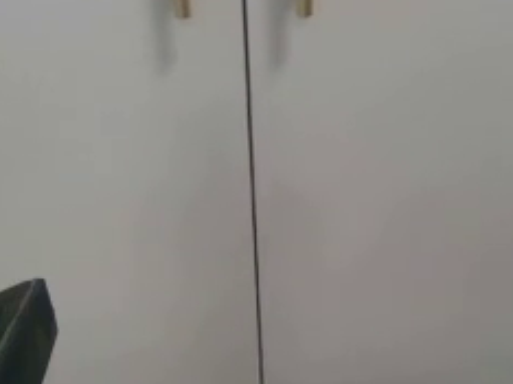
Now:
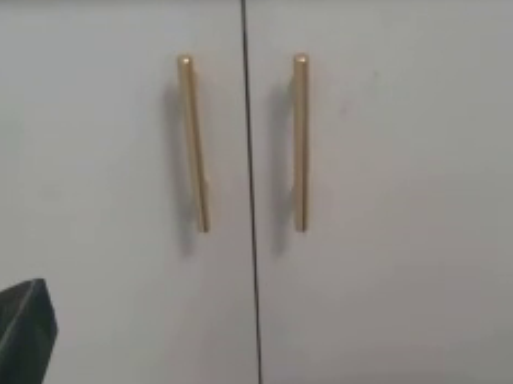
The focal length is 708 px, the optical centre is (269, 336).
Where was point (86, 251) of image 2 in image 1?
[42, 60]
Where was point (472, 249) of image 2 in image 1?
[512, 60]
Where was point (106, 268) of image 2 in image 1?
[67, 86]
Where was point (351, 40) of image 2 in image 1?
out of view
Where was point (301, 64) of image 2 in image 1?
out of view
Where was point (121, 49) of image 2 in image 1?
out of view
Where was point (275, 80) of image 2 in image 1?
out of view
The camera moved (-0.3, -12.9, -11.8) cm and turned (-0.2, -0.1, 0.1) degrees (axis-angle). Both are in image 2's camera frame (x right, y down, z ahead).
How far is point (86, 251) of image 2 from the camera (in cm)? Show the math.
Same point in image 1: (42, 60)
Lens distortion: small
With the camera's turn undone = (42, 60) rotated by (0.2, 0.1, -0.1) degrees = (43, 58)
Shift in y = 58 − 251 = -193 px
Pixels from centre = 58 − 336 = -278 px
Depth = (focal length × move down − pixels from centre × move ahead) ÷ shift = (708 × (-12.9) − (-278) × (-11.8)) ÷ (-193) = (-9133.2 − 3280.4) ÷ (-193) = -12413.6 ÷ (-193) = 64.3 cm
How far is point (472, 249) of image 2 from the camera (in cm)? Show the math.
Same point in image 1: (512, 60)
Lens distortion: small
With the camera's turn undone = (512, 60) rotated by (0.2, 0.1, -0.1) degrees = (513, 57)
Shift in y = 57 − 249 = -192 px
Pixels from centre = 57 − 336 = -279 px
Depth = (focal length × move down − pixels from centre × move ahead) ÷ shift = (708 × (-12.9) − (-279) × (-11.8)) ÷ (-192) = (-9133.2 − 3292.2) ÷ (-192) = -12425.4 ÷ (-192) = 64.7 cm
